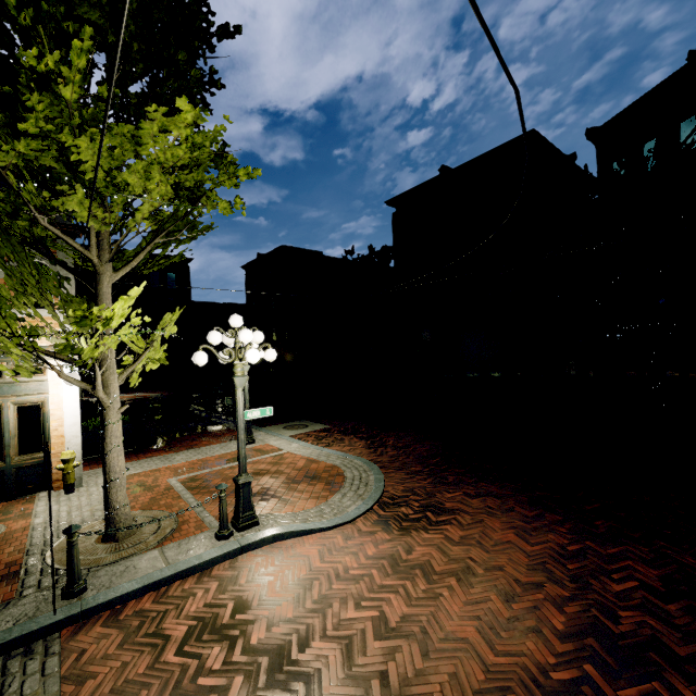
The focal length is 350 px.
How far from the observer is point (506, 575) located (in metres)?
4.70

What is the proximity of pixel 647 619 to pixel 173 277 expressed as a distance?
4656 centimetres

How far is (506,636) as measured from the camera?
3725mm

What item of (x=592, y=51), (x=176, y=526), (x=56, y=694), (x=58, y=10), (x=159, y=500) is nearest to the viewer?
(x=56, y=694)

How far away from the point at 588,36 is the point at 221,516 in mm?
101808

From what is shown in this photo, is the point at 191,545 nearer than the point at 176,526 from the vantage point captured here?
Yes

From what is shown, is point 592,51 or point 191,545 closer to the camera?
point 191,545

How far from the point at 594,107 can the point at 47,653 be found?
333 ft

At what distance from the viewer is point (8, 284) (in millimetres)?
5422

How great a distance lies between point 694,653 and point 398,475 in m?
5.59

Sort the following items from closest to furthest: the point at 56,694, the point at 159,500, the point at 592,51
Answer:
1. the point at 56,694
2. the point at 159,500
3. the point at 592,51

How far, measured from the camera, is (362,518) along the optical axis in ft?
21.3

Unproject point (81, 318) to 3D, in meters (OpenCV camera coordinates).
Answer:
(-3.22, -0.36, 4.19)

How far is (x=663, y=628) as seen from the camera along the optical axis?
375 centimetres

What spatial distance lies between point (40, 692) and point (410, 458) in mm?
8041

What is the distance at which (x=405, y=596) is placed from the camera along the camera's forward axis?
4387mm

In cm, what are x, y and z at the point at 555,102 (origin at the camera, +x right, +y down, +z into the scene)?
(4528, -5360, 7606)

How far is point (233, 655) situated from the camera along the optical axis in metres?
3.63

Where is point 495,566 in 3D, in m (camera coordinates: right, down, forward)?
(2.09, 3.09, 4.93)

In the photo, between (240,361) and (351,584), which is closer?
(351,584)

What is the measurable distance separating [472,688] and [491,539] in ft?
8.81

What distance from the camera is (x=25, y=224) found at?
5723mm

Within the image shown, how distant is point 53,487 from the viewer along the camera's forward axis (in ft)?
26.6
